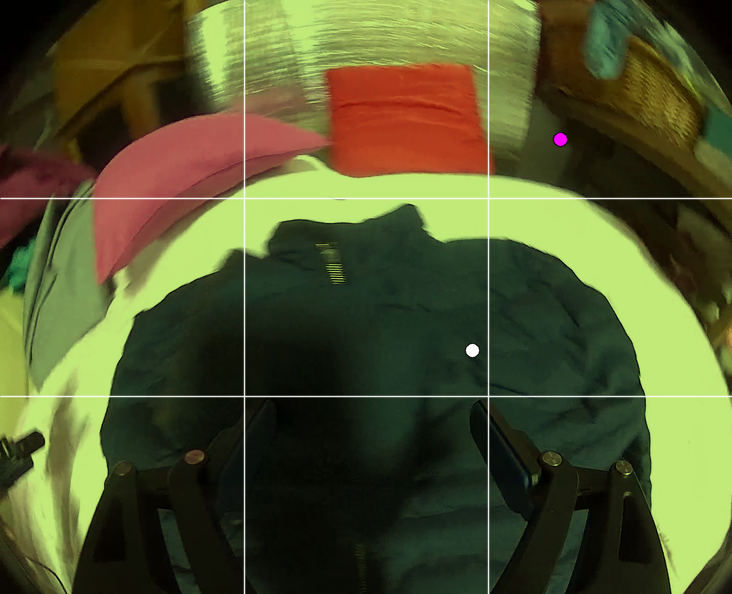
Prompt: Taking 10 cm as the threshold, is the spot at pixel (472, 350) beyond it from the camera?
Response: yes

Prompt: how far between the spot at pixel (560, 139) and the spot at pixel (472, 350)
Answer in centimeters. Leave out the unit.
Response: 94.2

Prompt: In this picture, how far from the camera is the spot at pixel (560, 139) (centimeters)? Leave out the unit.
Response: 62.7

